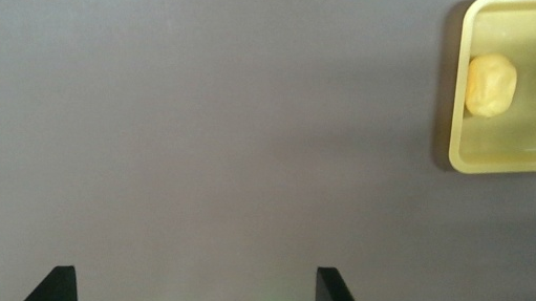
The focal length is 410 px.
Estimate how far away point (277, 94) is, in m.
0.624
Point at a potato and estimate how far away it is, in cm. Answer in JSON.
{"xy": [492, 84], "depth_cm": 56.9}
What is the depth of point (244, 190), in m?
0.667
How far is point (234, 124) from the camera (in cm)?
63.9
